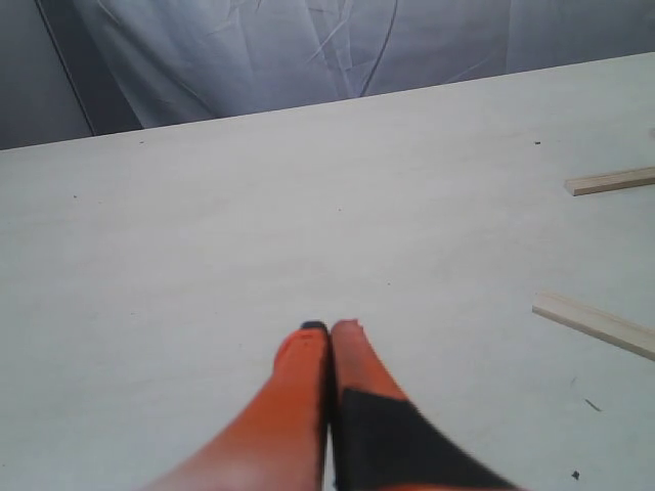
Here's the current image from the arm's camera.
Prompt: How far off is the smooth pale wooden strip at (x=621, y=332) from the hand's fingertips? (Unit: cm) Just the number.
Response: 27.2

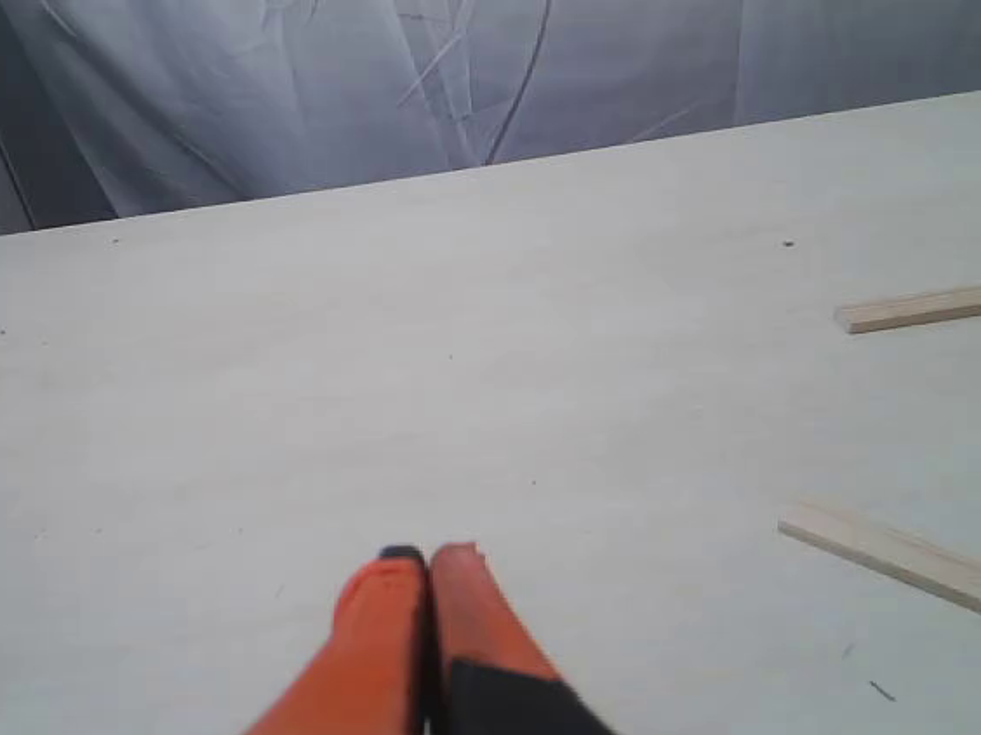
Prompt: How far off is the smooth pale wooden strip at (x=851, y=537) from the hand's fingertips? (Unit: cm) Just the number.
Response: 26.9

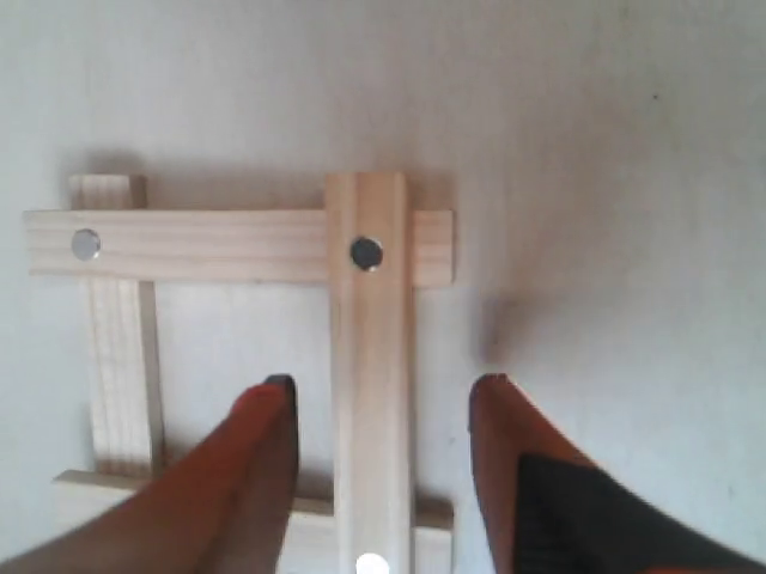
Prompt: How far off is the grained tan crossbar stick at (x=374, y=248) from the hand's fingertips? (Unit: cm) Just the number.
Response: 3.5

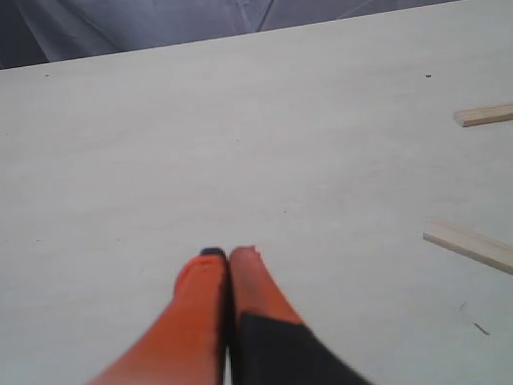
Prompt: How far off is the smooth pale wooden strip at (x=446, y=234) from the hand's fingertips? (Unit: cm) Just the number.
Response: 26.9

